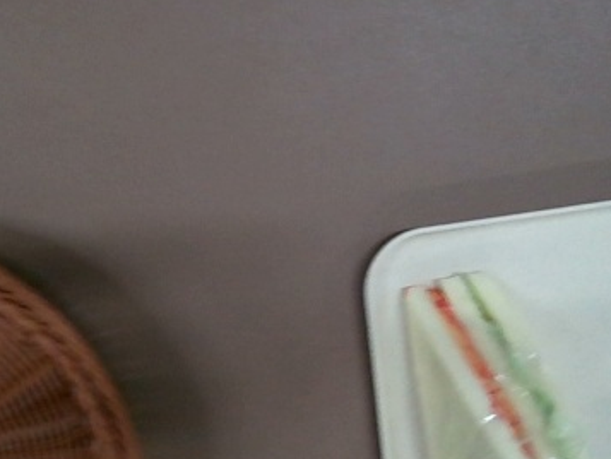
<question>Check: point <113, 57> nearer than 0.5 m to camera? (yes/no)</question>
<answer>Yes.</answer>
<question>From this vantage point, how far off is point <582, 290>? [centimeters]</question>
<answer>39.6 cm.</answer>
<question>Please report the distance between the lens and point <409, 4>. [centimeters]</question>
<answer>36.6 cm.</answer>
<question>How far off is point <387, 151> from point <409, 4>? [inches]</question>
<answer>3.0 in.</answer>
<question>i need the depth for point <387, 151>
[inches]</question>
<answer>14.8 in.</answer>
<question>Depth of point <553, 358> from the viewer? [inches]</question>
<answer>15.8 in.</answer>
